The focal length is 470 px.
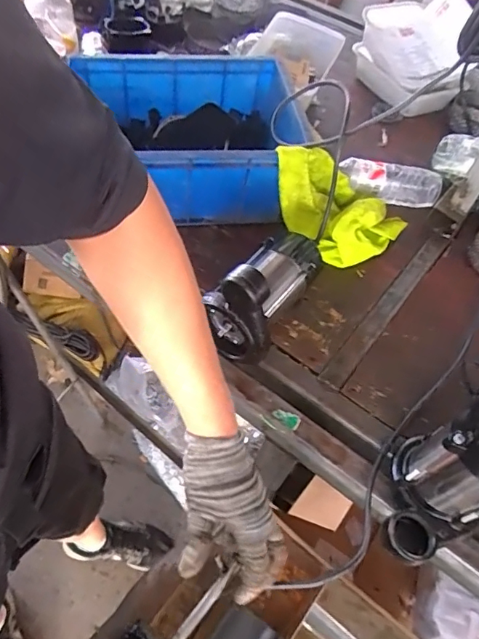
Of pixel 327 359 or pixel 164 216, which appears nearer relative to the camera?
pixel 164 216

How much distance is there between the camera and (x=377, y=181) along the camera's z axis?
0.871 metres

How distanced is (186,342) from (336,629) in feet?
1.182

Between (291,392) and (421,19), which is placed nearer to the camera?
(291,392)

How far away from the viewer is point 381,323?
30.00 inches

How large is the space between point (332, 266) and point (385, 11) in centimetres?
66.4

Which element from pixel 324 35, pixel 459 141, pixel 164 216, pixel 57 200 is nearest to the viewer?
pixel 57 200

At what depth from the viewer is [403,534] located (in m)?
0.559

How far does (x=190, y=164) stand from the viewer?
73.1 cm

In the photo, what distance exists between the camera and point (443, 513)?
0.555 m

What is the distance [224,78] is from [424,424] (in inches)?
27.08

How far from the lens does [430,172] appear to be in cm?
89.5

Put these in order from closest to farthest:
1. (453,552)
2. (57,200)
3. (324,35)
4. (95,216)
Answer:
(57,200), (95,216), (453,552), (324,35)

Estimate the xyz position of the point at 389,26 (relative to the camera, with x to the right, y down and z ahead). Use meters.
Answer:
(0.335, -0.660, 1.129)

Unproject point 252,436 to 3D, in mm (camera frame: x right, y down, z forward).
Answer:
(17, 164, 653)

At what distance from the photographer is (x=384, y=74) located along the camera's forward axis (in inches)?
43.48

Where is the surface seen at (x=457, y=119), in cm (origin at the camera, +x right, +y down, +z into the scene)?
(47.7, -43.8, 110.3)

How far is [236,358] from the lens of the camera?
68.4 centimetres

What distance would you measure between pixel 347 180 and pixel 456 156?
0.203 metres

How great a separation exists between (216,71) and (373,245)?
431 millimetres

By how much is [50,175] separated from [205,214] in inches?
20.81

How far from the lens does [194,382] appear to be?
1.479ft
